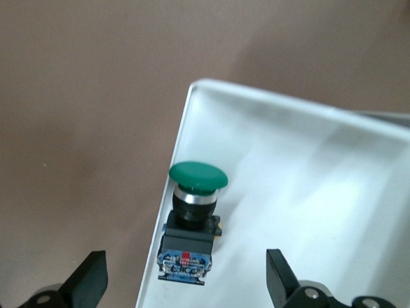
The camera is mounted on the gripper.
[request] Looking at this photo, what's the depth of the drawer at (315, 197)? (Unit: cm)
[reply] 21.0 cm.
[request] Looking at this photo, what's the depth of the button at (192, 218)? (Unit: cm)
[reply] 18.0 cm.
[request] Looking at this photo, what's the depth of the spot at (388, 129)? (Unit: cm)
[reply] 19.7 cm.
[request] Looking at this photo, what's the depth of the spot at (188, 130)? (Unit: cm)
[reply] 19.0 cm.
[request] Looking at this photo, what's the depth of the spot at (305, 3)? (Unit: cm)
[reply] 24.3 cm.
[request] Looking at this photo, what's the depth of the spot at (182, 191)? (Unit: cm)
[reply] 17.4 cm.
